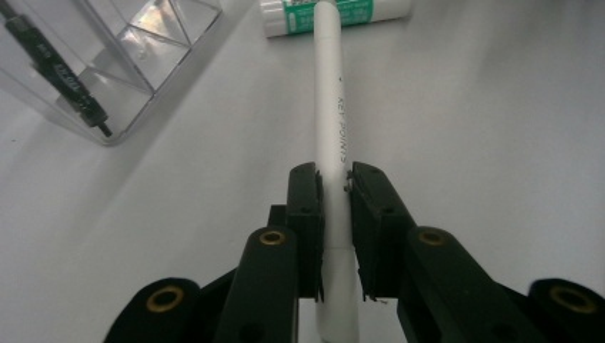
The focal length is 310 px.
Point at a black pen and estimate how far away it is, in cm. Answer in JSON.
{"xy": [60, 70], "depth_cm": 14.9}
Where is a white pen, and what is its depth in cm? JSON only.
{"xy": [330, 107], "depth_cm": 10.4}
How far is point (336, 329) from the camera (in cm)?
8.1
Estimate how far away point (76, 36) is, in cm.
22.0
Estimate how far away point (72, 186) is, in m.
0.173
